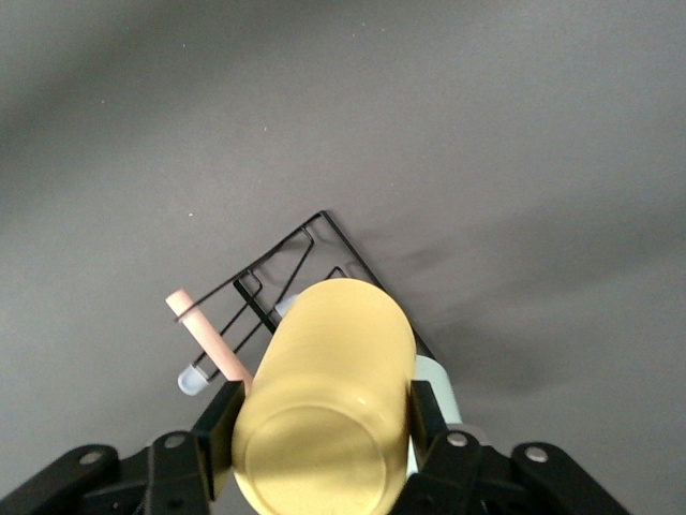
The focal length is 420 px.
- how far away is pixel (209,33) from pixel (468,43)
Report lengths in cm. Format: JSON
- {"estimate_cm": 24.1}
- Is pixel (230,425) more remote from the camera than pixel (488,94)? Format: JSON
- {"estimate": false}
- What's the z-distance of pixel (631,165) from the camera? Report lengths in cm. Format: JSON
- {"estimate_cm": 35.3}
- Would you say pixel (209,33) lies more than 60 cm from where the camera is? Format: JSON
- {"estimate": false}
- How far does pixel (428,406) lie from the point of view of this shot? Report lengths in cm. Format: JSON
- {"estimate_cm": 13.5}
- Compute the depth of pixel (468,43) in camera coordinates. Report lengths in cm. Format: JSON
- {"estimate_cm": 35.3}
